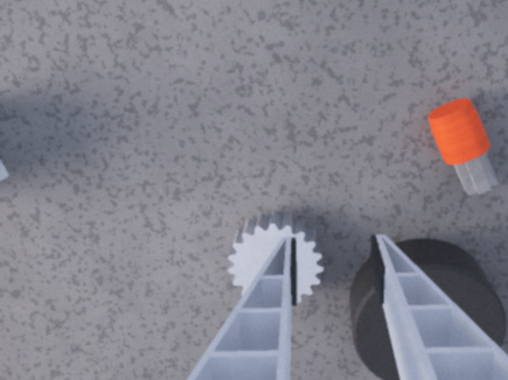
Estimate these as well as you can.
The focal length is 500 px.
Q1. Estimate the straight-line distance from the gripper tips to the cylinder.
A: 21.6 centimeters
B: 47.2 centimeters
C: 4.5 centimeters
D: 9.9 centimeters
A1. C

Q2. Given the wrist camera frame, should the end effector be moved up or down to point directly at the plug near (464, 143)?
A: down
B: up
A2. B

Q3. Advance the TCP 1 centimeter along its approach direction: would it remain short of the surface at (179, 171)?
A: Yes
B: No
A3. A

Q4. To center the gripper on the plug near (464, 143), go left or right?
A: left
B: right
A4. B

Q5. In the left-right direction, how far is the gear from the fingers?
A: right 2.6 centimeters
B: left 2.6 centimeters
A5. B

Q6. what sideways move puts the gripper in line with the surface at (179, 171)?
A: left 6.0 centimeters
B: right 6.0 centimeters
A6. A

